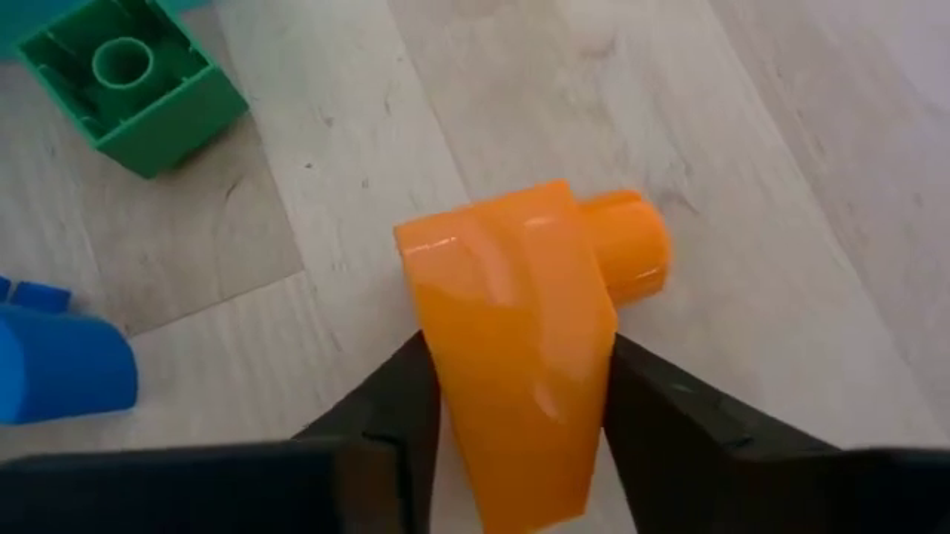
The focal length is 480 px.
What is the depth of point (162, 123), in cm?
10.6
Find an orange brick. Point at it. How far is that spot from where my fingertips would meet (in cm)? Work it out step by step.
Where the fingertips would meet: at (524, 354), depth ≈ 10.9 cm
Orange brick: at (511, 370), depth ≈ 8.9 cm
Ahead = object depth - fingertip depth = 8.9 - 10.9 = -2.0 cm
Right of the fingertips ≈ -0.4 cm
Down from the fingertips ≈ -0.1 cm
Total distance = √(ahead² + right² + down²) = √((-2.0)² + (-0.4)² + (-0.1)²) = 2.0 cm
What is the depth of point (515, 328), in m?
0.089
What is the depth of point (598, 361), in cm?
9.2
